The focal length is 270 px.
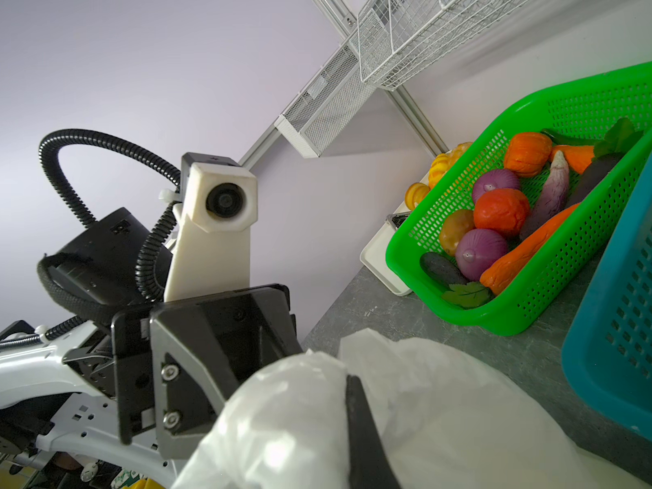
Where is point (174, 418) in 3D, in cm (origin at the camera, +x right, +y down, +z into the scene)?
(-7.2, 7.7, 13.7)

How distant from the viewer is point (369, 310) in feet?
1.96

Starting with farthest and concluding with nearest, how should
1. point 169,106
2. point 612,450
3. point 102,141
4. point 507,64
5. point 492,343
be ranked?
point 169,106 → point 507,64 → point 492,343 → point 612,450 → point 102,141

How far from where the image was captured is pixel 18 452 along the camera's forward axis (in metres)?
0.36

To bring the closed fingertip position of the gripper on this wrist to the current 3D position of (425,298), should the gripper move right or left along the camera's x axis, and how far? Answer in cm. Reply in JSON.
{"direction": "right", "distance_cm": 12.4}

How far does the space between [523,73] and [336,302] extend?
1.928 ft

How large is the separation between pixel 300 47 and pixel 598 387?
0.75m

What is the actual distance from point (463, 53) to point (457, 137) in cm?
21.9

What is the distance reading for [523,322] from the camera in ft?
1.01

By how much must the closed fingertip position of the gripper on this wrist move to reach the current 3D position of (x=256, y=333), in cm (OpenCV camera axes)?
(-4.4, 0.0, 6.6)

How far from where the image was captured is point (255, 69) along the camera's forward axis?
63.2 cm

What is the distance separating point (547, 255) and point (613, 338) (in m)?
0.08

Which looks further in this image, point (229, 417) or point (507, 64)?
point (507, 64)

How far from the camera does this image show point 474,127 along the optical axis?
610 millimetres

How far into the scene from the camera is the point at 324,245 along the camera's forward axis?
74.6cm

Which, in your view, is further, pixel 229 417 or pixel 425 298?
pixel 425 298

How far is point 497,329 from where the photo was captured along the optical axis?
313 mm

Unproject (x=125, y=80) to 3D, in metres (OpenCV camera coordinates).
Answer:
(-0.414, -0.319, 0.581)

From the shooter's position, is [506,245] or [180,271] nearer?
[180,271]

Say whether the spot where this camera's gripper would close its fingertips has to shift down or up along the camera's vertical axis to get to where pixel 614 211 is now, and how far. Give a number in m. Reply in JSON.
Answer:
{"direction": "up", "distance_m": 0.081}

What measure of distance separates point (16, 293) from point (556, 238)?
95.2cm

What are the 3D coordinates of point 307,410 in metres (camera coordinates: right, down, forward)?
(-0.004, 0.038, 0.069)

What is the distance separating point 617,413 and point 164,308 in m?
0.26

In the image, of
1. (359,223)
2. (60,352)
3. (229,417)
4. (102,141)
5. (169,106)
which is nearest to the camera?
(229,417)

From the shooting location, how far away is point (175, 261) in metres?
0.15

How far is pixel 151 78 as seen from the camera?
0.59 meters

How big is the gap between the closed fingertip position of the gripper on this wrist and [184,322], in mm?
82
